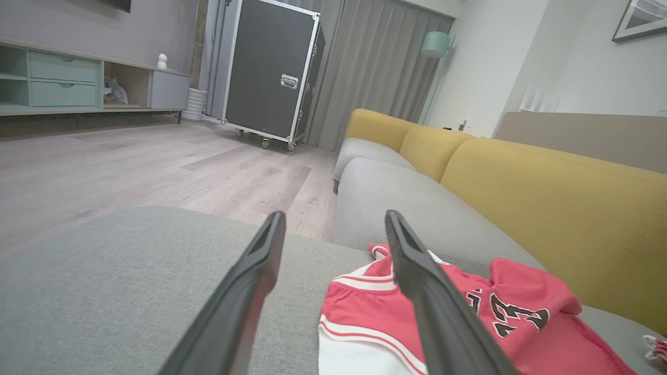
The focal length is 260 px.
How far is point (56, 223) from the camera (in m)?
0.79
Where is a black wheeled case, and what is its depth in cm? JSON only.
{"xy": [271, 73], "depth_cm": 233.9}
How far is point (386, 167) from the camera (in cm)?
137.3
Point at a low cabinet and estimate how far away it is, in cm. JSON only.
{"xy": [78, 83], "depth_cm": 144.8}
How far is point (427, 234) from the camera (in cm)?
65.4
